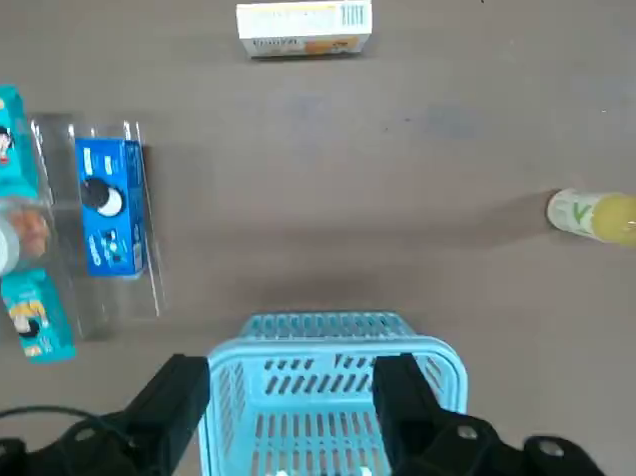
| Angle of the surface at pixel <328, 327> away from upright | 6 degrees |
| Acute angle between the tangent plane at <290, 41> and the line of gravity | 2 degrees |
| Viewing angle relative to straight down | 12 degrees |
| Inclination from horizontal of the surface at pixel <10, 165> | 3 degrees |
